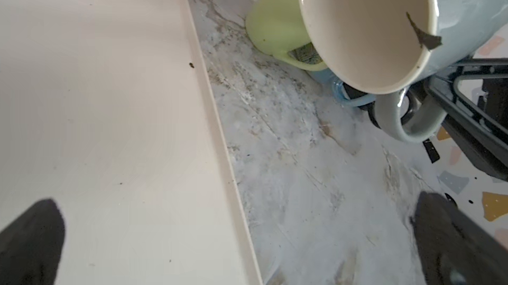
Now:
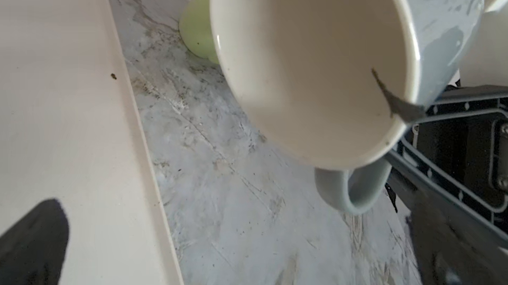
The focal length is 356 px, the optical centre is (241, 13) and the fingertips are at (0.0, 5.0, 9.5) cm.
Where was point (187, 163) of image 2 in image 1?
[254, 149]
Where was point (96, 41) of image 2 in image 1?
[176, 33]
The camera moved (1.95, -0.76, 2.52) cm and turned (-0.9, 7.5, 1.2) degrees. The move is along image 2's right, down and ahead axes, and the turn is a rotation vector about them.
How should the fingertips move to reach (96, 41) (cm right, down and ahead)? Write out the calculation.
Match in image 1: (176, 33)
Lens distortion: small
Without the rotation = (176, 33) rotated by (0.9, -7.5, -1.2) degrees = (127, 30)
Parallax in x = 127 - 96 = 31 px
Pixels from centre = 127 - 241 = -114 px
Depth = (focal length * move right - pixels from centre * move ahead) / parallax = (356 * 1.95 - (-114) * 2.52) / 31 = (694.2 - (-287.28)) / 31 = 981.48 / 31 = 31.7 cm
Right of the camera ≈ -12.9 cm
Down from the camera ≈ 2.3 cm
From the fingertips = (right, down, depth) - fingertips = (-12.9, 2.3, 31.7) - (0.0, 5.0, 9.5) = (-12.9, -2.7, 22.2) cm
Between the fingers? no
